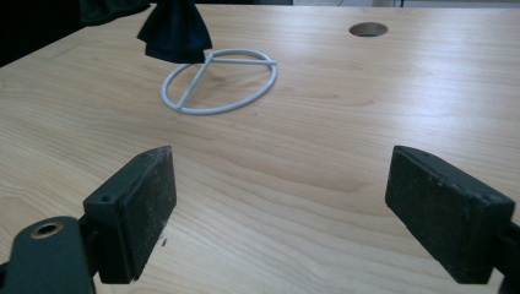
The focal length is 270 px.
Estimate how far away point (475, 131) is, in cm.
20.4
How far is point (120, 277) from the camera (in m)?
0.07
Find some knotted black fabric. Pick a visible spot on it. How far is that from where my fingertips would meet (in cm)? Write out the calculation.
Where the fingertips would meet: pixel (280, 162), depth ≈ 11.2 cm
Knotted black fabric: pixel (174, 33), depth ≈ 19.2 cm
Ahead = object depth − fingertip depth = 19.2 − 11.2 = 8.0 cm
Right of the fingertips ≈ -7.0 cm
Down from the fingertips ≈ -8.8 cm
Straight-line distance = √(ahead² + right² + down²) = √(8.0² + (-7.0)² + (-8.8)²) = 13.8 cm
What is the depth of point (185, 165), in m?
0.22
